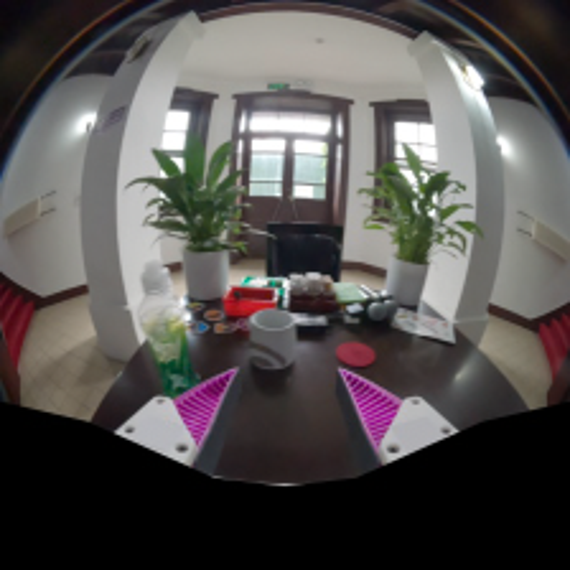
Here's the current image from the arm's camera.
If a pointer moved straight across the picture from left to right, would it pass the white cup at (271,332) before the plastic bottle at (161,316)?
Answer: no
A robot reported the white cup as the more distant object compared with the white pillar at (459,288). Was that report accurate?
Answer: no
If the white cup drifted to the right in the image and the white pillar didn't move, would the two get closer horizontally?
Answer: yes
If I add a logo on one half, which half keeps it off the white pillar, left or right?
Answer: left
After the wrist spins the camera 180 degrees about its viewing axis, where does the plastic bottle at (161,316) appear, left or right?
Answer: right
